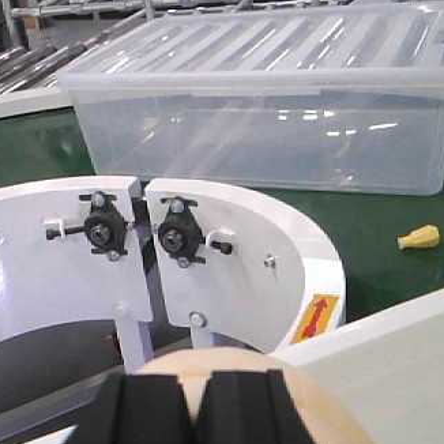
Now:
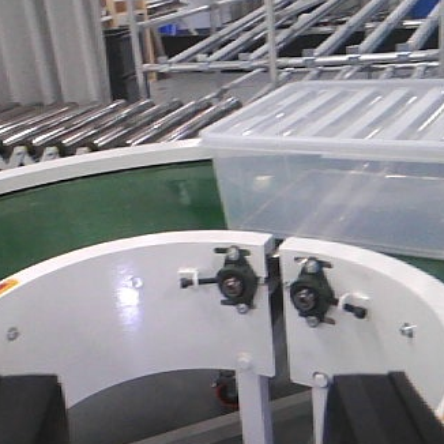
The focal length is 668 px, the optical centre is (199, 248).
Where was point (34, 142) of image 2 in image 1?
out of view
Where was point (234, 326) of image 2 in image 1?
[107, 274]
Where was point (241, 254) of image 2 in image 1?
[107, 199]
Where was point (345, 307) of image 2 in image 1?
[212, 244]
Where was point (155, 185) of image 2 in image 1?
[22, 135]
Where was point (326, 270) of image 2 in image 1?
[192, 209]
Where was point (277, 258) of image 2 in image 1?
[144, 200]
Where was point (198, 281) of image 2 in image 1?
[64, 231]
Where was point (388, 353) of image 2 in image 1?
[256, 285]
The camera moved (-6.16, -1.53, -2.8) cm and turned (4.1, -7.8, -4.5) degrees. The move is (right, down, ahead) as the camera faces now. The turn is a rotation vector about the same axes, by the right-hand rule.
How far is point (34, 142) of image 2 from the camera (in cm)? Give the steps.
Same point in image 1: out of view, so can't triangulate
Depth ≈ 208.2 cm
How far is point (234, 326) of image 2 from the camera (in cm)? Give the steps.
Same point in image 1: (107, 274)
Lens distortion: small
Without the rotation = (107, 274) rotated by (-4.1, 7.8, 4.5) degrees = (195, 318)
Disparity in x = 195 − 234 = -39 px
Pixels from centre = 195 − 199 = -4 px
Depth = (focal length × move right − pixels from centre × move ahead) / disparity = (668 × (-6.16) − (-4) × (-2.8)) / (-39) = (-4114.88 − 11.2) / (-39) = -4126.08 / (-39) = 105.8 cm
